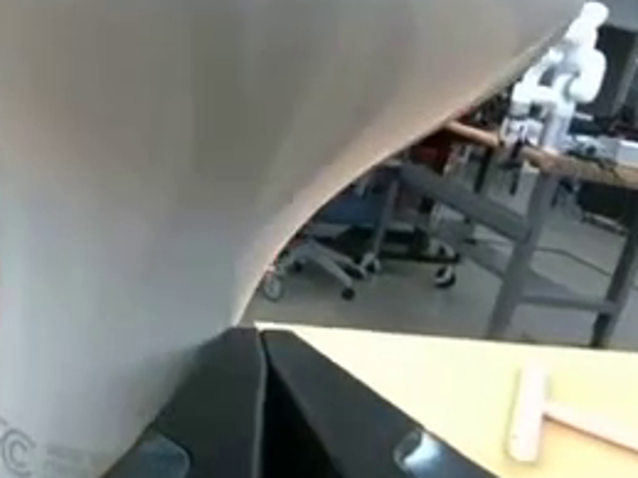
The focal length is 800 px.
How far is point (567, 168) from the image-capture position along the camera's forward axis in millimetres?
3299

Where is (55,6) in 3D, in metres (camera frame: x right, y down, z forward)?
(-0.027, -0.024, 0.077)

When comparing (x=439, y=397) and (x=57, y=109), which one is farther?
(x=439, y=397)

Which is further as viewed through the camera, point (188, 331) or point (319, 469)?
point (188, 331)

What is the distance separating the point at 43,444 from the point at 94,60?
0.054 m

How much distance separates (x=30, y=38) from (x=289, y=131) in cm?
3.1

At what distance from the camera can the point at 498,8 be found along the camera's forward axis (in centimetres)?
8.8

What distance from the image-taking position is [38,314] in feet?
0.328

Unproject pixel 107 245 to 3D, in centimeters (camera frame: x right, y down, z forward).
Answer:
(-2.7, 0.1, 9.6)

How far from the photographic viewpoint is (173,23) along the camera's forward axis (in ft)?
0.260

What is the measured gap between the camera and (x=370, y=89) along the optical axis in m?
0.092

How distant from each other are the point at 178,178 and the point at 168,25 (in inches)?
0.79

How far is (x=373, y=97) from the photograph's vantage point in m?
0.093

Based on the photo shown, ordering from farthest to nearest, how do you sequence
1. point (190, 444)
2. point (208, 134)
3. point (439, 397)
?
point (439, 397)
point (208, 134)
point (190, 444)

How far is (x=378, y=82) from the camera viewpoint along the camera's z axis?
3.57 inches

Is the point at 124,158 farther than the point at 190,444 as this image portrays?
Yes

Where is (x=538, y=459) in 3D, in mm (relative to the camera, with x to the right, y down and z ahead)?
(241, 248, 955)

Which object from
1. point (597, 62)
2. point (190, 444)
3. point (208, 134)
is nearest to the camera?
point (190, 444)

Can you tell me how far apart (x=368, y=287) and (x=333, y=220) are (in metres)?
0.356

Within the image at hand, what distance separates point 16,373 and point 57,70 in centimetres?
4.4

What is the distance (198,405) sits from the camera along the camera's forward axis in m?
0.078

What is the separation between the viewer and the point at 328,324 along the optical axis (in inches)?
129.67
